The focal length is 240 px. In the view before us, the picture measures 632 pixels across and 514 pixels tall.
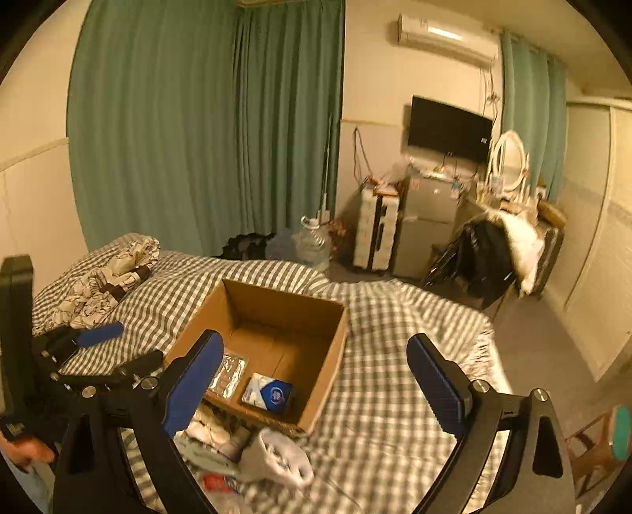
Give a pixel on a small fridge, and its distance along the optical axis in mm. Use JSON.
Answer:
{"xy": [427, 233], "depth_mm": 1681}

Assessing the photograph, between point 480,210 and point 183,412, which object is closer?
point 183,412

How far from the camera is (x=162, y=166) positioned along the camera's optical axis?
1.13 metres

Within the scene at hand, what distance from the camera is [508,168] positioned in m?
1.50

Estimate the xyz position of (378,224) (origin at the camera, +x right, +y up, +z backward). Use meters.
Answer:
(0.443, 0.290, -1.676)

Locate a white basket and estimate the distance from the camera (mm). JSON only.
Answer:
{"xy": [277, 455], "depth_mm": 197}

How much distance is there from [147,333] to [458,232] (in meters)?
1.32

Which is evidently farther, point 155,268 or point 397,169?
point 397,169

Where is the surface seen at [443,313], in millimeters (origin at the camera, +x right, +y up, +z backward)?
(288, -109, -487)

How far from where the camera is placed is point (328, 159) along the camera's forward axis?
198.1 centimetres

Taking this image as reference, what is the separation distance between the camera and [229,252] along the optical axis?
2022 millimetres

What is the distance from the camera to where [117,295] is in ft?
1.51

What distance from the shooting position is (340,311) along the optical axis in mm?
350

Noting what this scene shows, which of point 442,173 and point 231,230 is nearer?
point 442,173

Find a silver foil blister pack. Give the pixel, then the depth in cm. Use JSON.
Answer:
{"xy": [228, 371], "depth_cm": 37.3}

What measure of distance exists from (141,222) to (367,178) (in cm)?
171.3

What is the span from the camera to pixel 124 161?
84.9cm

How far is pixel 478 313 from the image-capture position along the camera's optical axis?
47.9 cm

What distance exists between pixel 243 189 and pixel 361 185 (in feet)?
3.56

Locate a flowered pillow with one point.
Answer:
[103, 285]

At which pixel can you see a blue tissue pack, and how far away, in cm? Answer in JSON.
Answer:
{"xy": [271, 394], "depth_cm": 32.7}

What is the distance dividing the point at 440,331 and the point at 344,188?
1782 millimetres
